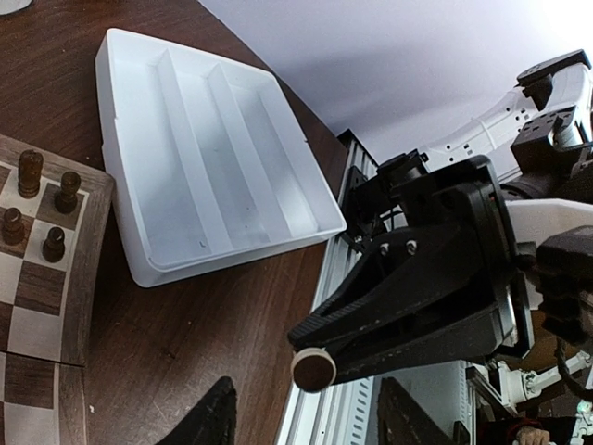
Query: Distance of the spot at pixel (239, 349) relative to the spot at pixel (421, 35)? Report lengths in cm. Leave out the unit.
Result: 60.6
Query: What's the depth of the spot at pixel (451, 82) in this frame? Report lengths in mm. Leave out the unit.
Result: 540
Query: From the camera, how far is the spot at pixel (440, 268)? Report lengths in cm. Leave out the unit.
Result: 10.7
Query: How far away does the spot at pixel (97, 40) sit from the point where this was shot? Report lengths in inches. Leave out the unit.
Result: 10.5
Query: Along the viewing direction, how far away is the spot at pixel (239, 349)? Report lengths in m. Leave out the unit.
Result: 0.258
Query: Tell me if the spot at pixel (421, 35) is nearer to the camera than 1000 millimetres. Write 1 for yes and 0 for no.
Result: 1
